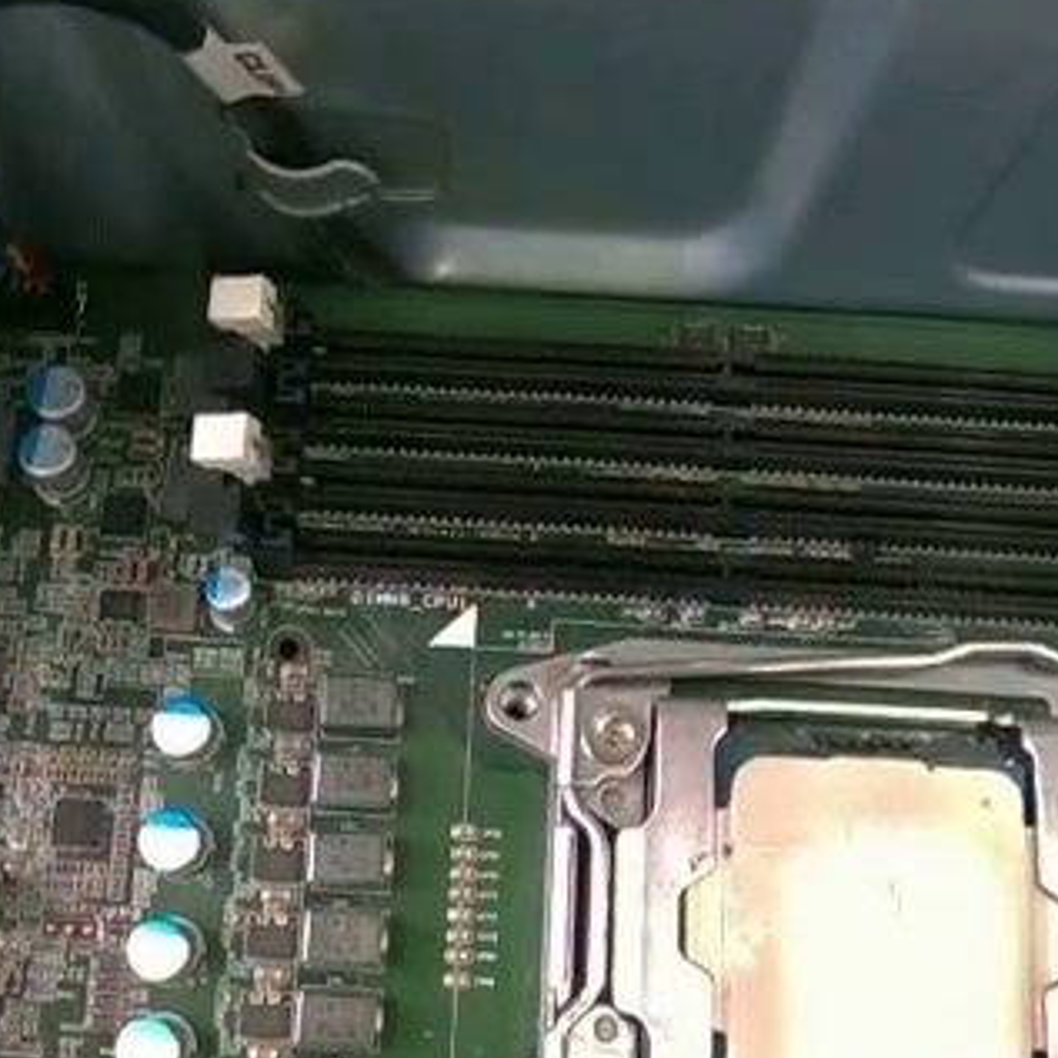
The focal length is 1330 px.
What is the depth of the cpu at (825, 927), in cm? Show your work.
Physical size: about 4.6 cm
Endpoints: (681, 918), (1037, 942)
Apparent size = sqrt((1037 - 681)^2 + (942 - 918)^2) = 357 px
Depth = focal length * physical size / apparent size = 1330 * 4.6 / 357 = 17.1 cm
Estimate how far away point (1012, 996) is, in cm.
16.8
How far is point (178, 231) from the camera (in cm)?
19.1
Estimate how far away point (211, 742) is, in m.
0.177
